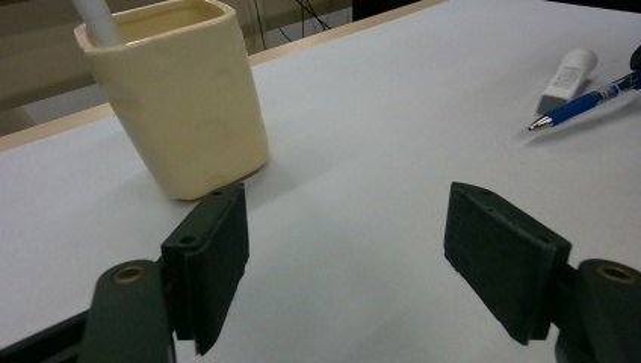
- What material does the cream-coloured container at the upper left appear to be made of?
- It looks like it is made of glazed ceramic.
- Find the distance between pixel (150, 79) and the camera.
- 170 millimeters
- Report the point-to-point distance between pixel (150, 79) and the cream pen cup near (177, 97).
- 16 millimeters
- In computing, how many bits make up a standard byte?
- Eight bits
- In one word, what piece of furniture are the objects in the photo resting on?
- Table
- Checking: how far is the cream pen cup near (177, 97) from my camera right now?
- 182 millimeters
- whats closer to the camera pixel (80, 76) or pixel (413, 126)
- Pixel (413, 126)
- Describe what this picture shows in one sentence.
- Two dark gripper fingers reach over a white tabletop with a cream cup holding a white stick at the upper left, and a blue pen beside a small white object at the upper right.
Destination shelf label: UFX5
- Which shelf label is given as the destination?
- The destination shelf label is UFX5.
